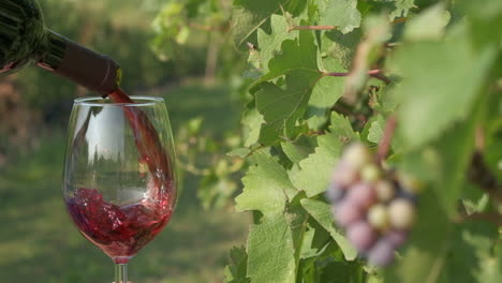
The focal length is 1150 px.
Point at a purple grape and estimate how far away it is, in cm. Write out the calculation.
Position in the image: (381, 253)
Edges: (370, 263), (392, 244)
Size in the image = √((392 - 370)² + (263 - 244)²) = 29 px
Real size ≈ 1.5 cm
Distance from the camera = focal length × real size / size in the image = 1150 × 1.5 / 29 = 59.5 cm
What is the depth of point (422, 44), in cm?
59.5
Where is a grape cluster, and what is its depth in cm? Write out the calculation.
Position in the image: (371, 205)
Edges: (349, 146), (393, 259)
Size in the image = √((393 - 349)² + (259 - 146)²) = 121 px
Real size ≈ 6.5 cm
Distance from the camera = focal length × real size / size in the image = 1150 × 6.5 / 121 = 61.8 cm
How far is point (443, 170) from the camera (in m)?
0.599
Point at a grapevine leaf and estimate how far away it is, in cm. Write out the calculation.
Position in the image: (436, 82)
Edges: (403, 142), (467, 40)
Size in the image = √((467 - 403)² + (142 - 40)²) = 120 px
Real size ≈ 6.1 cm
Distance from the camera = focal length × real size / size in the image = 1150 × 6.1 / 120 = 58.5 cm
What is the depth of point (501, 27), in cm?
59.5
